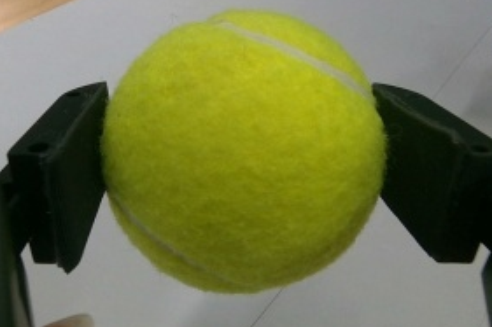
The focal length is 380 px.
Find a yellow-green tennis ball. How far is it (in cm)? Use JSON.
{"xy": [242, 135], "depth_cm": 7.5}
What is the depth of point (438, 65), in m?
0.351
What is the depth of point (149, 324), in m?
0.194
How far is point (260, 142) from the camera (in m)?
0.075
